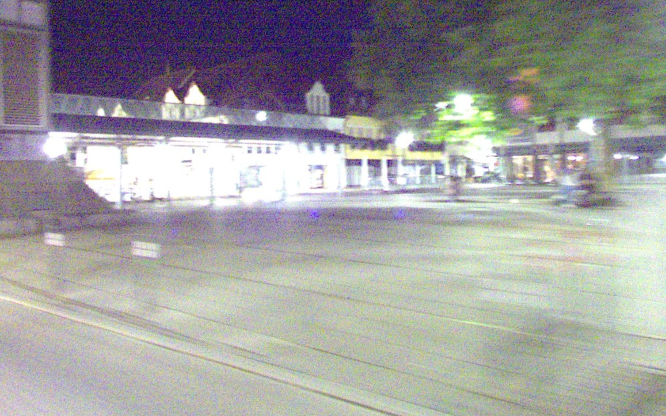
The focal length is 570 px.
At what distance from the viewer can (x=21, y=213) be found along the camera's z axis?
49.4ft

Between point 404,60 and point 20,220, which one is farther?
point 404,60

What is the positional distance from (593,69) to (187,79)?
2058 inches

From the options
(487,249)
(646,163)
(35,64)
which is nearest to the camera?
(487,249)

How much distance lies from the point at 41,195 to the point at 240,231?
19.9ft

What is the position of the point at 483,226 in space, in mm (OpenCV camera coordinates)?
(3919, 448, 15433)

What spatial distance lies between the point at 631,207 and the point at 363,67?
448 inches

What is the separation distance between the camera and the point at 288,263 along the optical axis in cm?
963

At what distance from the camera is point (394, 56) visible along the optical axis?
19.6m

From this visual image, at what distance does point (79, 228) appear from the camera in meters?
15.7

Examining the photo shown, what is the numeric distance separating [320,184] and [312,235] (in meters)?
44.0

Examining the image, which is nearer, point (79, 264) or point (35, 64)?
point (79, 264)

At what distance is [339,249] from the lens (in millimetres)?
11104

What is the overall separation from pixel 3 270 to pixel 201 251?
3.46 meters

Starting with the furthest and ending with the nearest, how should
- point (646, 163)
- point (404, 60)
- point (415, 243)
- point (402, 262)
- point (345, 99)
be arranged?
point (345, 99)
point (646, 163)
point (404, 60)
point (415, 243)
point (402, 262)

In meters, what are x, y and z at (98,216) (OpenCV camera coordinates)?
(-6.82, 0.23, 16.30)

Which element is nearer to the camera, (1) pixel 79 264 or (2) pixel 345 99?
(1) pixel 79 264

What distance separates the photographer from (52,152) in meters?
16.9

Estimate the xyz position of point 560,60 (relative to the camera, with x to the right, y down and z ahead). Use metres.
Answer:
(5.72, -3.62, 14.69)

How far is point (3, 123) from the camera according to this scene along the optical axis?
15833 mm

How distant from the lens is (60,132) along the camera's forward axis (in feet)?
73.4

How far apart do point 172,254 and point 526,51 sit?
31.4ft

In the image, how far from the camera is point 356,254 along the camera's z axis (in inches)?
414
